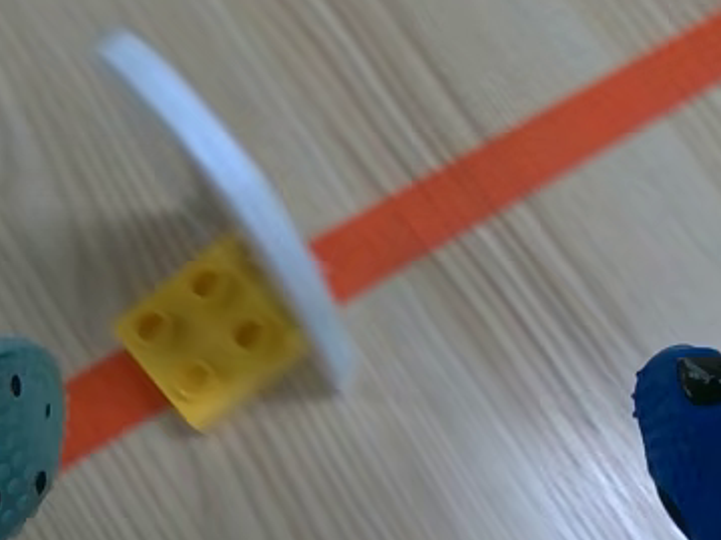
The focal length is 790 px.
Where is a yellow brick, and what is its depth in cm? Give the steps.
Location: (213, 336)
Endpoints: (170, 279), (255, 392)
Apparent size = sqrt((255 - 170)^2 + (392 - 279)^2) = 141 px
Actual size: about 3.4 cm
Distance from the camera = focal length * actual size / apparent size = 790 * 3.4 / 141 = 19.0 cm
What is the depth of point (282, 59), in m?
0.226
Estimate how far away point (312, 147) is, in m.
0.221
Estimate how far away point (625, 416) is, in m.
0.213
